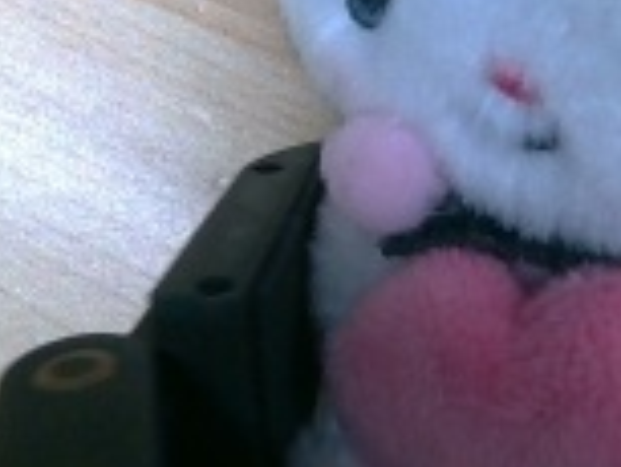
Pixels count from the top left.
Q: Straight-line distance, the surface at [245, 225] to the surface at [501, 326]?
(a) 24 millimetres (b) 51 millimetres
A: a
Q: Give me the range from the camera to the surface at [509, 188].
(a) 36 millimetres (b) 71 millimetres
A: b
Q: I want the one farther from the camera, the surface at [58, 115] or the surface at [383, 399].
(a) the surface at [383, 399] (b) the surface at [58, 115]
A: b
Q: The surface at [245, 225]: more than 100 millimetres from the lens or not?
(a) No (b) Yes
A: a
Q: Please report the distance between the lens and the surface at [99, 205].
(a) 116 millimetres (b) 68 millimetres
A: a
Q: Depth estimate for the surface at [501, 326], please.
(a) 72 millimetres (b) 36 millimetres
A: a
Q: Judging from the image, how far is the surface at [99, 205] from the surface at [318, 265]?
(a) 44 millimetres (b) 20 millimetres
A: a
